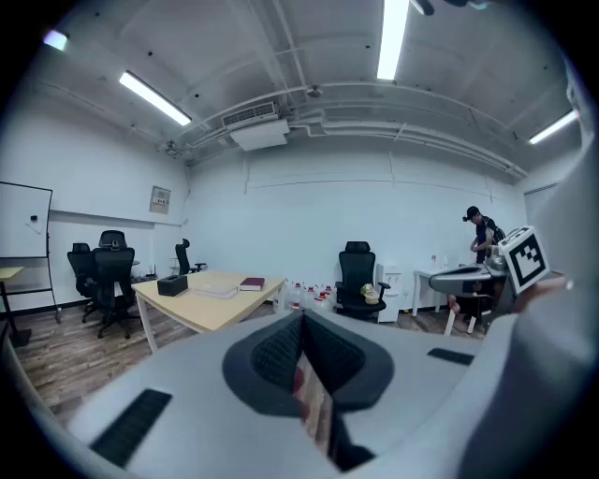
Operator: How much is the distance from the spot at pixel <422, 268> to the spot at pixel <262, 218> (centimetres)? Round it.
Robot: 276 centimetres
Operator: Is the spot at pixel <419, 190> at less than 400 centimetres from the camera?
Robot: yes
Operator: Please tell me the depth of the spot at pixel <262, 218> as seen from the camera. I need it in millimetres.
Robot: 2380 millimetres
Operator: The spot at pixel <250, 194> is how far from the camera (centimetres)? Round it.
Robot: 246 centimetres
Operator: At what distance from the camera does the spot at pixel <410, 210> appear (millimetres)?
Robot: 1851 millimetres
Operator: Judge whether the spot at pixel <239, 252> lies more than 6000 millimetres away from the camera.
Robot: no
